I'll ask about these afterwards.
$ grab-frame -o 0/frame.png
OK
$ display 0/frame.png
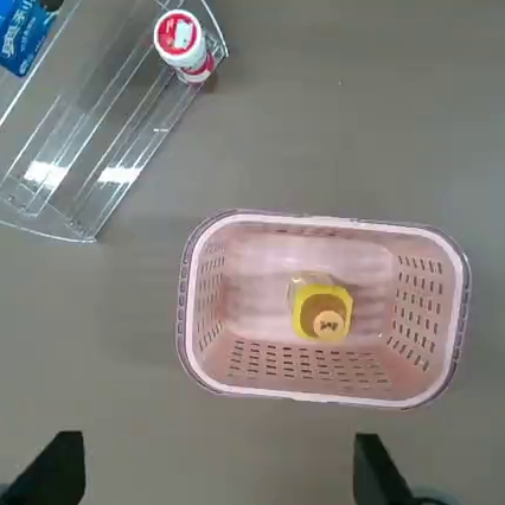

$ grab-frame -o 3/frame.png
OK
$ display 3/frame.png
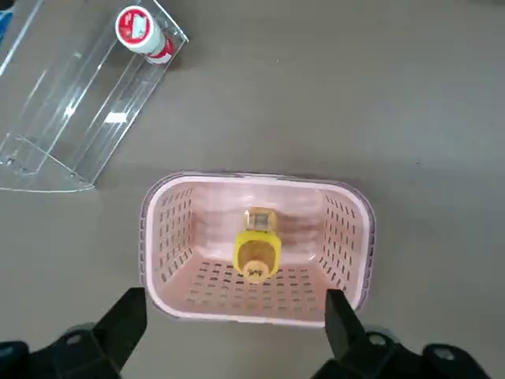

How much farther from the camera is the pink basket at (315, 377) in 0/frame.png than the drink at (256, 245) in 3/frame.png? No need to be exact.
175 mm
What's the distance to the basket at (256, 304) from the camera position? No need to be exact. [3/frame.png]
445 mm
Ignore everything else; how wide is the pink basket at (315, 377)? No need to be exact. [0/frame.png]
199 mm
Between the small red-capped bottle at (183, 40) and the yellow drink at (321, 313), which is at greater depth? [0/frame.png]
the small red-capped bottle
